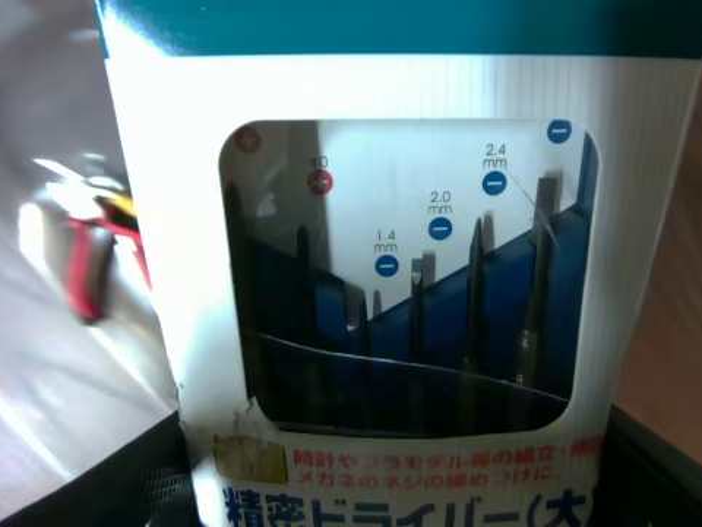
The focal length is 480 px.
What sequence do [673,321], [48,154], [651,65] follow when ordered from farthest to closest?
1. [673,321]
2. [48,154]
3. [651,65]

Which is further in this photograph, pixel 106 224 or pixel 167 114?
pixel 106 224

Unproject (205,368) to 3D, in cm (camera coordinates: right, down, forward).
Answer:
(-2.2, 1.6, 7.5)

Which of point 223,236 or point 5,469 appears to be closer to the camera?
point 223,236

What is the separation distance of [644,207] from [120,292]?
37.7 centimetres

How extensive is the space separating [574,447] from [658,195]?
41mm

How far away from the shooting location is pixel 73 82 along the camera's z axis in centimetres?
35.5

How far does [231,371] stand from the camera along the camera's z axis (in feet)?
0.25

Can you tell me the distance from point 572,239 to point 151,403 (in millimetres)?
383

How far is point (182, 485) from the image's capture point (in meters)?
0.08

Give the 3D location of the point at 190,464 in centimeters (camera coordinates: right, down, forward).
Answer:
(-2.6, 3.3, 8.0)

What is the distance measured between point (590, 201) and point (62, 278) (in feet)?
1.29

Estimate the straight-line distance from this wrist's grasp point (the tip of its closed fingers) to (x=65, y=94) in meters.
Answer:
0.37

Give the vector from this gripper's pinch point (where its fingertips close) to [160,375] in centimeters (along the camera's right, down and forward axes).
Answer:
(-15.4, 5.2, 28.5)

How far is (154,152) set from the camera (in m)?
0.07

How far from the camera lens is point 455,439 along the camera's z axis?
0.07 metres

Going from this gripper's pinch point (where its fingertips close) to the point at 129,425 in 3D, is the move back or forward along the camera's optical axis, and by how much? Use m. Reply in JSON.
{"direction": "forward", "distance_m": 0.289}

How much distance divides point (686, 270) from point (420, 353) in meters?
0.41

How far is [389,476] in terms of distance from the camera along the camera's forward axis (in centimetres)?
7.7

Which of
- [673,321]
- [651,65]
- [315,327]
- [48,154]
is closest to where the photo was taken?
[651,65]

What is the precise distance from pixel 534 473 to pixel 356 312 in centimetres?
3.9

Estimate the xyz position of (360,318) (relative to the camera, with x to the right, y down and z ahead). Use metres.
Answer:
(0.002, 0.009, 0.076)

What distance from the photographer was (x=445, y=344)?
0.07 m

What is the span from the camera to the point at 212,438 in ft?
0.26

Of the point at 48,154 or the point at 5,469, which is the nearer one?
the point at 48,154

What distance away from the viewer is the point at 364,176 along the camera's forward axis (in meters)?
0.07

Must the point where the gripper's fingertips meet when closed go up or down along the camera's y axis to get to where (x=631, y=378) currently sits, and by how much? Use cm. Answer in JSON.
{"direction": "down", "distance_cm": 6.5}
